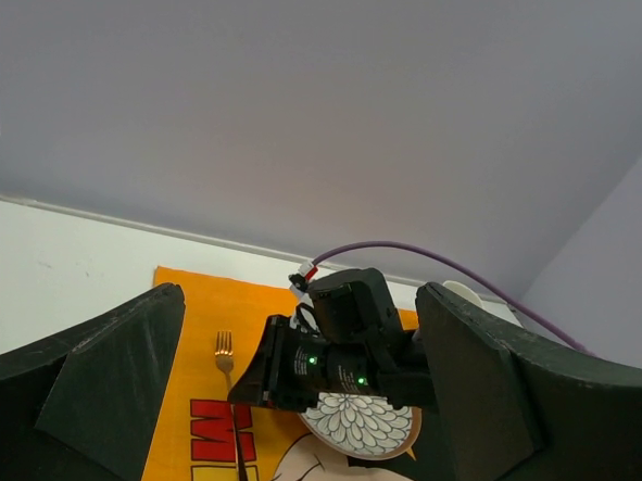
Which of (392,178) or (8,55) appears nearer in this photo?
(8,55)

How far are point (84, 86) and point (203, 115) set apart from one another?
173mm

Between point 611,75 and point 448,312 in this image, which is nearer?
point 448,312

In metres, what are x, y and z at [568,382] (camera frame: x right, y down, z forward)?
(0.037, 0.021, 0.062)

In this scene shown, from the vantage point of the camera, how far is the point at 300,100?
27.02 inches

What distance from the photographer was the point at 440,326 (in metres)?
0.126

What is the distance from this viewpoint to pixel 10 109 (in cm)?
61.6

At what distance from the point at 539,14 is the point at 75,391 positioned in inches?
31.67

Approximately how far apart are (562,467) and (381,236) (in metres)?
0.827

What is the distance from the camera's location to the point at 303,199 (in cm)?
80.0

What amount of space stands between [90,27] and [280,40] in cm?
26.1

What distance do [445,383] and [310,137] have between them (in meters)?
0.647

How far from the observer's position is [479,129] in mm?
776

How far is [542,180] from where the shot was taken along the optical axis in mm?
875

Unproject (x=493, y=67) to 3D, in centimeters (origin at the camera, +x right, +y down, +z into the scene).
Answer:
(28.9, -28.9, 70.9)

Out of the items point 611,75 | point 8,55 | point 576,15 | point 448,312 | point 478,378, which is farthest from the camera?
point 611,75

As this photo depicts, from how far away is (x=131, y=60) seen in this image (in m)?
0.607

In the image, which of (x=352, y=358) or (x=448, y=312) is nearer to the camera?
(x=448, y=312)

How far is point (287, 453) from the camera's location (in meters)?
0.500

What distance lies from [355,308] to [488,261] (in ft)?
2.312

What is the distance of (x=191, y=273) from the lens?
693 mm

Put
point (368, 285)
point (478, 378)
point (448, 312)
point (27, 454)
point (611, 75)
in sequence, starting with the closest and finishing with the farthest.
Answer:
1. point (27, 454)
2. point (478, 378)
3. point (448, 312)
4. point (368, 285)
5. point (611, 75)

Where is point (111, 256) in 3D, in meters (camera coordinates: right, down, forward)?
(-0.327, 0.025, 0.657)
